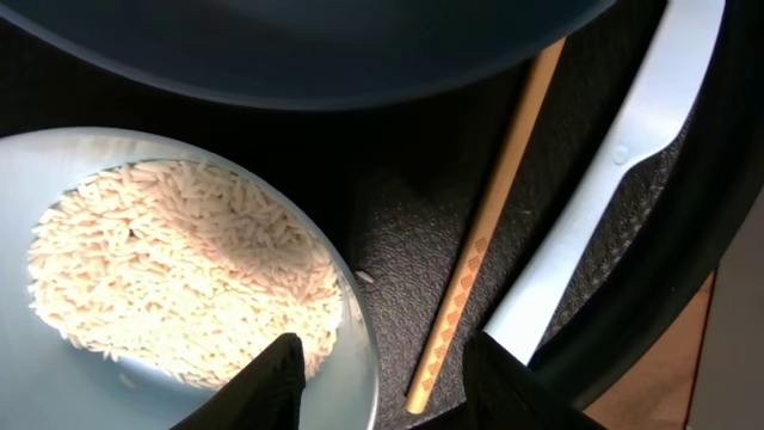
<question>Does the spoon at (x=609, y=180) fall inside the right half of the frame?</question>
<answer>yes</answer>
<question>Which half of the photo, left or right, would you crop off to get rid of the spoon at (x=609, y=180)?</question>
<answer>right</answer>
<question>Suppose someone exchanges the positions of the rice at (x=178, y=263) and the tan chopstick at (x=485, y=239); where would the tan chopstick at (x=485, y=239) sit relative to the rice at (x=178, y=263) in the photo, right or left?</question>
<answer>left</answer>
